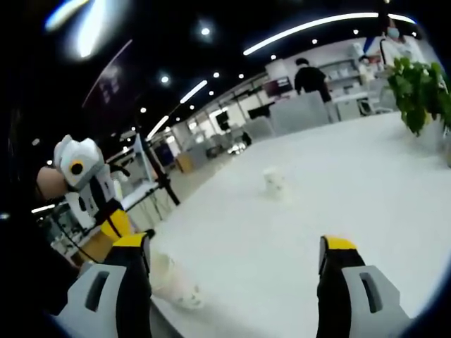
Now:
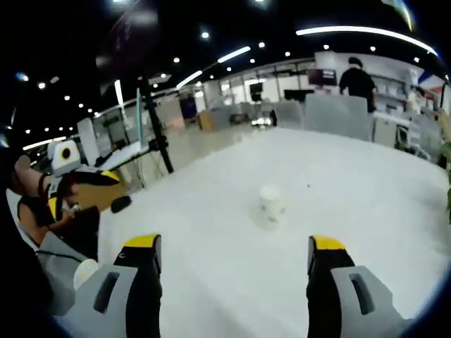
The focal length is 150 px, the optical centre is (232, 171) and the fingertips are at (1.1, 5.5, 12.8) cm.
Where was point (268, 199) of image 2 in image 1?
[270, 173]
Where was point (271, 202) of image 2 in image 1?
[274, 174]
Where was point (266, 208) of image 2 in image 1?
[271, 181]
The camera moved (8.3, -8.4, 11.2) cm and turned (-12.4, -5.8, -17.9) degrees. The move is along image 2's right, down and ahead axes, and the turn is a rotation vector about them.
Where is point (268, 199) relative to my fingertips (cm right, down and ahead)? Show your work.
Match in image 1: (270, 173)
Lens distortion: small
Without the rotation = (270, 173) rotated by (12.4, 5.8, 17.9) degrees = (290, 155)
Shift in y = 155 - 199 = -44 px
Pixels from centre = 155 - 171 = -16 px
Depth = (focal length · move down - pixels from centre · move ahead) / shift = (150 · (-8.4) - (-16) · 11.2) / (-44) = (-1260 - (-179.2)) / (-44) = -1080.8 / (-44) = 24.6 cm
Right of the camera ≈ 6.0 cm
Down from the camera ≈ 4.7 cm
From the fingertips = (right, down, depth) - fingertips = (6.0, 4.7, 24.6) - (1.1, 5.5, 12.8) = (4.9, -0.8, 11.8) cm
Between the fingers? no
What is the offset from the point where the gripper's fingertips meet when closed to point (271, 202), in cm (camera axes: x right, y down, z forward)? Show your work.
Match in image 1: (274, 174)
Lens distortion: small
Without the rotation = (274, 174) rotated by (12.4, 5.8, 17.9) degrees = (293, 157)
Shift in y = 157 - 202 = -45 px
Pixels from centre = 157 - 171 = -14 px
Depth = (focal length · move down - pixels from centre · move ahead) / shift = (150 · (-8.4) - (-14) · 11.2) / (-45) = (-1260 - (-156.8)) / (-45) = -1103.2 / (-45) = 24.5 cm
Right of the camera ≈ 6.6 cm
Down from the camera ≈ 5.2 cm
From the fingertips = (right, down, depth) - fingertips = (6.6, 5.2, 24.5) - (1.1, 5.5, 12.8) = (5.5, -0.3, 11.7) cm
Between the fingers? no
